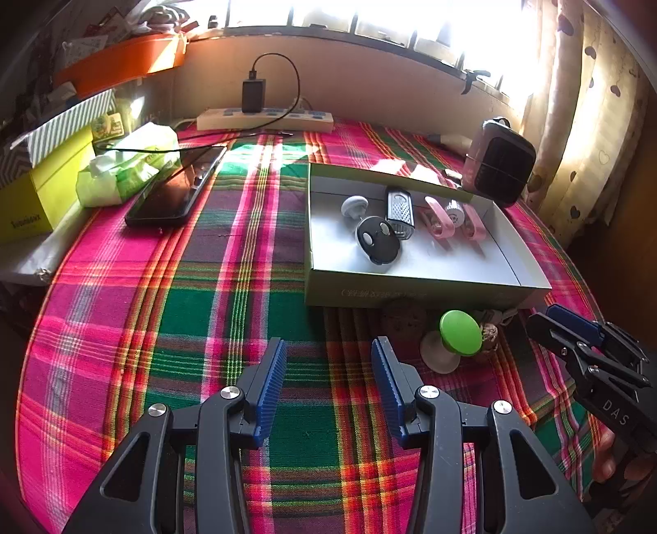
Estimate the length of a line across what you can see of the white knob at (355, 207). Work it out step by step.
True span ≈ 2.3 cm
Endpoints: (342, 203), (366, 211)
Apparent span = √((366 − 342)² + (211 − 203)²) = 25 px
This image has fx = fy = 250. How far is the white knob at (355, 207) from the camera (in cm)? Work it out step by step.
Distance from the camera = focal length × true span ÷ apparent span = 250 × 2.3 ÷ 25 = 23.0 cm
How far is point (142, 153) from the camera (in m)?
0.211
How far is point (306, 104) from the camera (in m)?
0.453
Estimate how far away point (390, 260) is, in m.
0.198
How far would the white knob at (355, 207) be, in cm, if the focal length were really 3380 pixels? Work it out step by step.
Distance from the camera = focal length × true span ÷ apparent span = 3380 × 2.3 ÷ 25 = 311.0 cm
